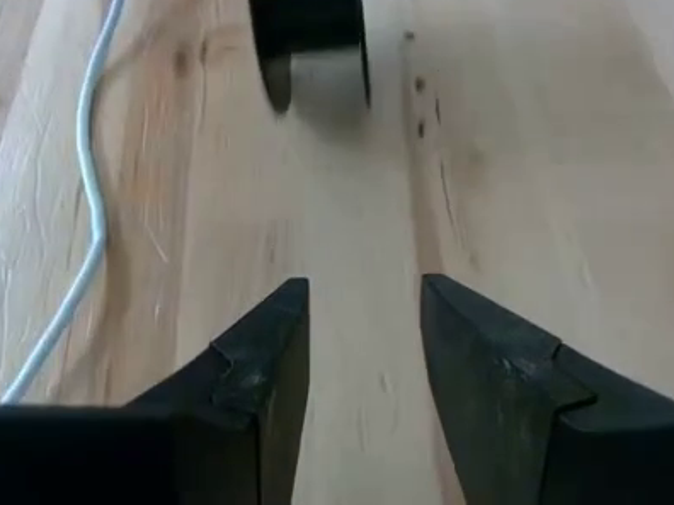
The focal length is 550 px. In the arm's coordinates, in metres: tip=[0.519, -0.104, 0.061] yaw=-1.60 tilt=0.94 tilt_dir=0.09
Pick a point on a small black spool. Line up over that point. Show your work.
Small black spool: pixel (307, 11)
Where the gripper would land: (378, 383)
Gap right in the picture ≈ -0.013 m
Gap up in the picture ≈ 0.117 m
Picture right, in the arm's axes = (cos(yaw), sin(yaw)) = (cos(-1.60), sin(-1.60)) = (-0.029, -1.000)
Picture up, in the arm's axes = (-sin(yaw), cos(yaw)) = (1.000, -0.029)
Move = gap right * picture right + gap up * picture up = -0.013 * (-0.029, -1.000) + 0.117 * (1.000, -0.029) = (0.117, 0.010) m
Goal = tip + move = (0.519, -0.104) + (0.117, 0.010) = (0.636, -0.094) m
Length of the move = sqrt(0.117^2 + 0.010^2) = 0.117 m
Already lined up (within 0.02 m)? 0.117 >= 0.02, so no
